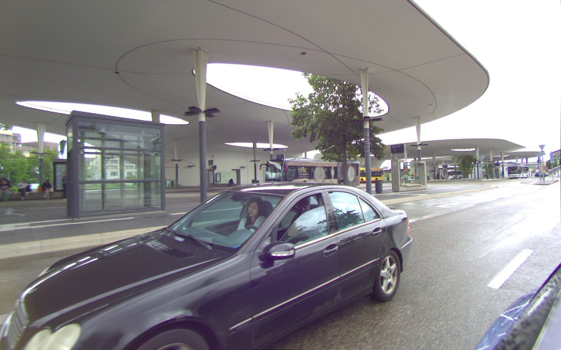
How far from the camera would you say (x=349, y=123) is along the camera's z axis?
2053cm

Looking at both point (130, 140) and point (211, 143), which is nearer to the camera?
point (130, 140)

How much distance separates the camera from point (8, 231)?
682cm

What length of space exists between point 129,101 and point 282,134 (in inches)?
802

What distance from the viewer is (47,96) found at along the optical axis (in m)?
19.7

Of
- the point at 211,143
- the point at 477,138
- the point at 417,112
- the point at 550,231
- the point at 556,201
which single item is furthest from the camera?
the point at 477,138

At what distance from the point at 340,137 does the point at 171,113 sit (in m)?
14.7

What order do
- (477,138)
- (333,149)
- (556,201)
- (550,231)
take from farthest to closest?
(477,138)
(333,149)
(556,201)
(550,231)

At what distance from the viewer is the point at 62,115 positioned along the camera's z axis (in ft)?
86.5

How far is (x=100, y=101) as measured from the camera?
69.5 feet

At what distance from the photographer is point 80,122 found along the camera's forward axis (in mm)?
10625

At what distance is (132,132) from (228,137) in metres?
29.5

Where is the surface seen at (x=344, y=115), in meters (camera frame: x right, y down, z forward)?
(4.69, -3.79, 20.19)

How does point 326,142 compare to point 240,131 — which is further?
point 240,131

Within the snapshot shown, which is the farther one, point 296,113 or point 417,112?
point 417,112

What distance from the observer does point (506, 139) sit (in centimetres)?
5659

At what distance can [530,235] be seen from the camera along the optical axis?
700 cm

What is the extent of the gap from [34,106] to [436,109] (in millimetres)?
35289

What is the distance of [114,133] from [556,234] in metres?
12.8

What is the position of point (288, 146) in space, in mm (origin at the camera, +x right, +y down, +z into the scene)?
(2347, -4720, 56251)

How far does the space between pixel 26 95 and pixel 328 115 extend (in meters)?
21.0

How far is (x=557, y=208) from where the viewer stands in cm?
1197

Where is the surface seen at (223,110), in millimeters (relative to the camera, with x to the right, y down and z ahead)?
(-4566, -5097, 25031)
